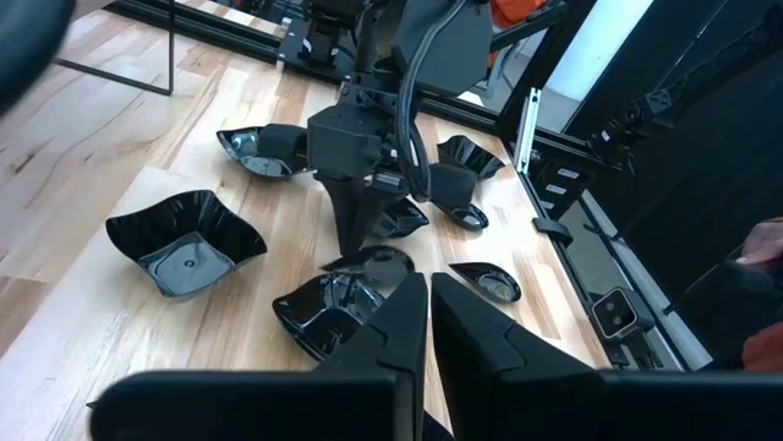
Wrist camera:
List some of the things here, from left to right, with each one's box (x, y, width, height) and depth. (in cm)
1. black square bowl: [105, 190, 162, 108]; 33.4 cm
2. black square bowl: [273, 273, 111, 88]; 30.4 cm

